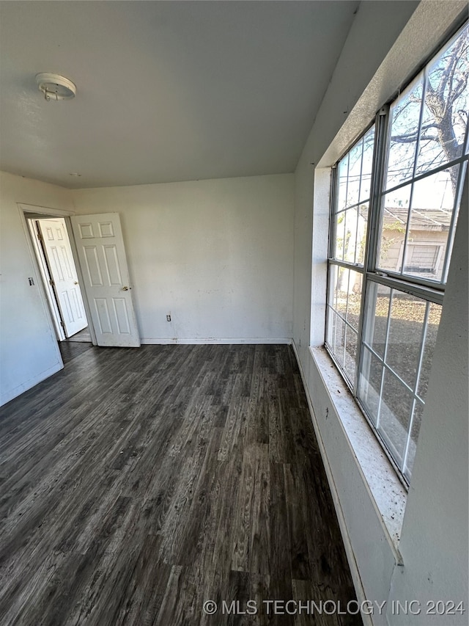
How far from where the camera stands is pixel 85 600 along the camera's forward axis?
3.51 ft

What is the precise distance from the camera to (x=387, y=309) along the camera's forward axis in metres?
1.08

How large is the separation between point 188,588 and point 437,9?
2.22 meters

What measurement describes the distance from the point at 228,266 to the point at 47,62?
260cm

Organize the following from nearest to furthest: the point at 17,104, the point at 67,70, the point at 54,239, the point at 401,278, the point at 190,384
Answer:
the point at 401,278
the point at 67,70
the point at 17,104
the point at 190,384
the point at 54,239

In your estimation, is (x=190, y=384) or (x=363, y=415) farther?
(x=190, y=384)

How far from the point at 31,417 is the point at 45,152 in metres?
2.51

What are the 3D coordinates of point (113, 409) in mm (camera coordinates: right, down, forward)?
(-1204, 959, 2387)

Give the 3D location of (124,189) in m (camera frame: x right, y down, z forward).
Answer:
(-1.59, -1.78, 3.46)

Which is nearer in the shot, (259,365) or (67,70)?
(67,70)

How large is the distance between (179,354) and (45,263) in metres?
2.87

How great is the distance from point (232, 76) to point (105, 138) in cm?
125

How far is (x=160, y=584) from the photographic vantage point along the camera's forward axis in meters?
1.11

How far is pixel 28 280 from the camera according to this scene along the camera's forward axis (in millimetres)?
2871

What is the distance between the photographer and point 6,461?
6.06 feet

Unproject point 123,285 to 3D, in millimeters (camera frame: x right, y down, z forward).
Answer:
(-1720, -431, 3701)

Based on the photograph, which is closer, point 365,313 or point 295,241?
point 365,313

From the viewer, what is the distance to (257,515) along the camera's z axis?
1.36 metres

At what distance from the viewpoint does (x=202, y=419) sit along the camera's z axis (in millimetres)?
2166

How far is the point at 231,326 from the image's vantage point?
379 centimetres

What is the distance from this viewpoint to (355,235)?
147cm

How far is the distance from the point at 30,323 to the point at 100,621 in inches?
115

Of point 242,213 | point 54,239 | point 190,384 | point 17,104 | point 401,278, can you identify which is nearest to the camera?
point 401,278
